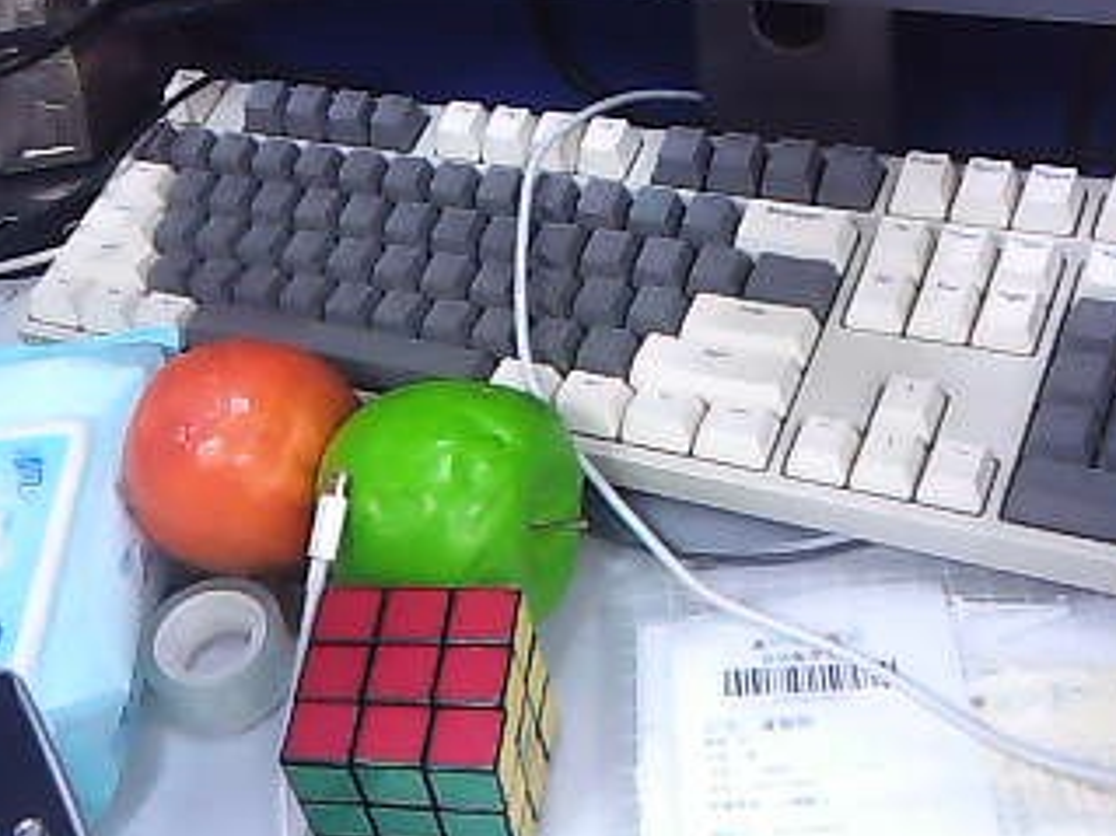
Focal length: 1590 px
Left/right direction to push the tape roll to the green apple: right.
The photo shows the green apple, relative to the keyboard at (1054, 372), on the left.
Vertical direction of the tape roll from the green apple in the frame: down
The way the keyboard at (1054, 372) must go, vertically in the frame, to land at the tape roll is down.
